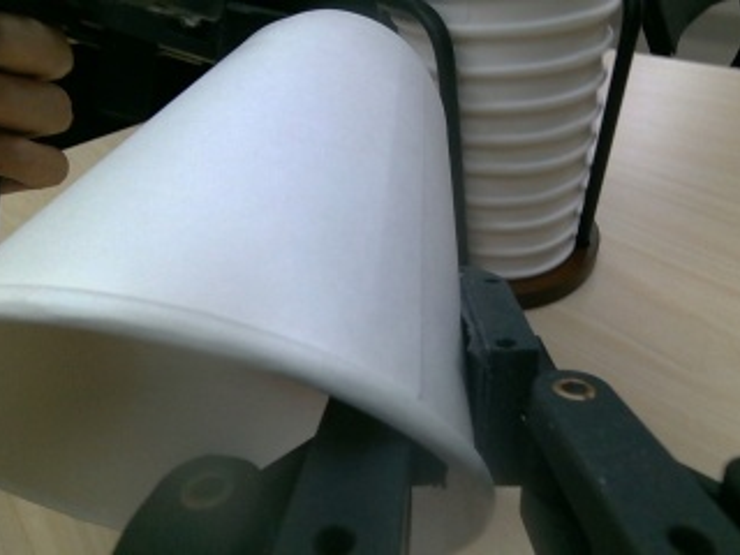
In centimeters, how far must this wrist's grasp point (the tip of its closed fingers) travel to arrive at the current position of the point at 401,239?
3.4

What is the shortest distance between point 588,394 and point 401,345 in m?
0.027

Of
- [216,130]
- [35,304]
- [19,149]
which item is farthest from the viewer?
[19,149]

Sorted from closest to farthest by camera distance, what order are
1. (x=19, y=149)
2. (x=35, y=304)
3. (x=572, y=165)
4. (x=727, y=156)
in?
(x=35, y=304), (x=19, y=149), (x=572, y=165), (x=727, y=156)

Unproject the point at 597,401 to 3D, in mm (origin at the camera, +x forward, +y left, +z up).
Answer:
(65, -31, -17)

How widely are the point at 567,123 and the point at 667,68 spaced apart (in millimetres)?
354

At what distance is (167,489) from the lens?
0.056 metres

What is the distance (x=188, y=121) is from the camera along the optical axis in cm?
8.7

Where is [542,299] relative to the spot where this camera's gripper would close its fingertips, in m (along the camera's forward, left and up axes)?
(0.114, -0.063, -0.004)

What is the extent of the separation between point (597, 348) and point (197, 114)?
0.597 ft

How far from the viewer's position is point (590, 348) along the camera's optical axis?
20.7 cm

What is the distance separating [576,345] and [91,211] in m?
0.191

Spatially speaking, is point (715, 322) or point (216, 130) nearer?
point (216, 130)

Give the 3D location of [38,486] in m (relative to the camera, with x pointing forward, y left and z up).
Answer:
(0.102, 0.064, -0.041)

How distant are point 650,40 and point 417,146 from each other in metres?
0.696

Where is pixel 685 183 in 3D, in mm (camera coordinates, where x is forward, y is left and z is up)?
(295, -194, 57)

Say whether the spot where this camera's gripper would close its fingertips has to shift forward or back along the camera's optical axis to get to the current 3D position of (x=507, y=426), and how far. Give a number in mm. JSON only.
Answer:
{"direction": "back", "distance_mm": 37}

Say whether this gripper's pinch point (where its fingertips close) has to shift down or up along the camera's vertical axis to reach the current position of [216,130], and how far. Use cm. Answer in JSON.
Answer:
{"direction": "up", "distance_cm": 3.0}

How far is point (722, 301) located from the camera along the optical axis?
21.7 centimetres

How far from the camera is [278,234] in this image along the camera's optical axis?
6.7cm

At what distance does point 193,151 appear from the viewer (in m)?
0.078

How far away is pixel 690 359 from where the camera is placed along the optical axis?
195mm

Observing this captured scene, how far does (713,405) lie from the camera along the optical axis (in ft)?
0.584

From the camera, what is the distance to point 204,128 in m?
0.084

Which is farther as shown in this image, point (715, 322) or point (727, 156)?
point (727, 156)

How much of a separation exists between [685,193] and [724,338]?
0.121m

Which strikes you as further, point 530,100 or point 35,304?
point 530,100
